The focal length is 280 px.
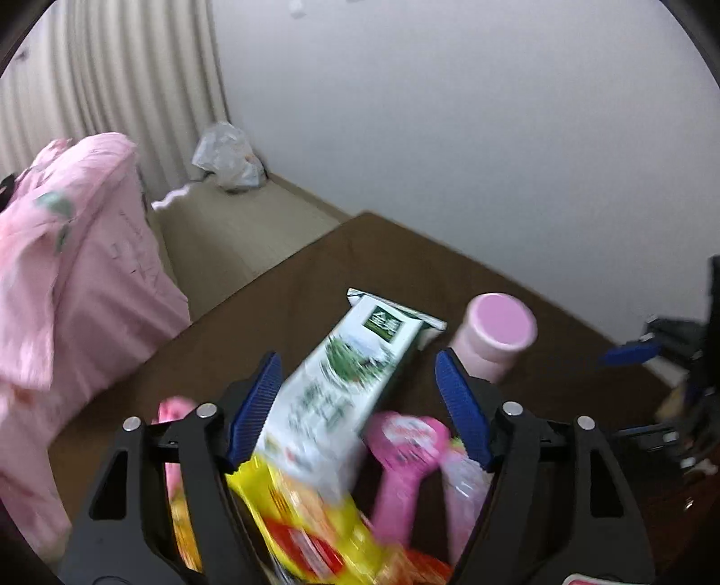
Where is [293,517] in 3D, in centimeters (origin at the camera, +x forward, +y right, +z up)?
(11.8, -3.8, -13.6)

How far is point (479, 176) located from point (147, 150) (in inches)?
73.67

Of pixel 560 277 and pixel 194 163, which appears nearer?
pixel 560 277

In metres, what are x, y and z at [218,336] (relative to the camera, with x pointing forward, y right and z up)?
(0.225, -0.124, -0.044)

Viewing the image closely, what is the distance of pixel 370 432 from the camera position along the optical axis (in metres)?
0.16

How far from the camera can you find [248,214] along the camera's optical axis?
4.201 feet

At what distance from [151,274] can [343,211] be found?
86.1cm

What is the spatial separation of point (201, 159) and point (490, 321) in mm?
1600

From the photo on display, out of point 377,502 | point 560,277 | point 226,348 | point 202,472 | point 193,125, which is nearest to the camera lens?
point 202,472

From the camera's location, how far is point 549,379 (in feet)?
0.65

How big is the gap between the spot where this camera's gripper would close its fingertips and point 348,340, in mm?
58

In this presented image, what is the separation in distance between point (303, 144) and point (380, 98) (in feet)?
1.71

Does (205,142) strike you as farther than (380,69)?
Yes

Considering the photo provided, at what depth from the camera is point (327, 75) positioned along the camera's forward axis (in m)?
0.73

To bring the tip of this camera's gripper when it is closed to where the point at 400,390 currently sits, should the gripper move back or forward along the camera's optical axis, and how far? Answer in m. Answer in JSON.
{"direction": "forward", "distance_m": 0.068}

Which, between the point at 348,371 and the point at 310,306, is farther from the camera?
the point at 310,306

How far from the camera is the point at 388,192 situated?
2.874 ft

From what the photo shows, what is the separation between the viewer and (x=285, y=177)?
1357 mm

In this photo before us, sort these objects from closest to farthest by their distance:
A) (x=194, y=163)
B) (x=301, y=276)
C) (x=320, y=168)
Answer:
(x=301, y=276), (x=320, y=168), (x=194, y=163)

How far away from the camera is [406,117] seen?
643mm

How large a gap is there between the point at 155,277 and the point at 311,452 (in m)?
0.45

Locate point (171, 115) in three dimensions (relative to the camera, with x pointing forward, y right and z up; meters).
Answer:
(1.220, -1.198, 1.109)

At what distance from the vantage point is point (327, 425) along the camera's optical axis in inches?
5.56

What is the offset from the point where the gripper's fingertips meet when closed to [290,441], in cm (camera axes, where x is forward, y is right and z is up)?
(0.1, -3.6, -4.9)

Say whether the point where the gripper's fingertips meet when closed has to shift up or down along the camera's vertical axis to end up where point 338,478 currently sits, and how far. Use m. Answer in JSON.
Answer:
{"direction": "down", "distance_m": 0.065}

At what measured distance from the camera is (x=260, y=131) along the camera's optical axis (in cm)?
128.9

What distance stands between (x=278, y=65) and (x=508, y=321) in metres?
1.26
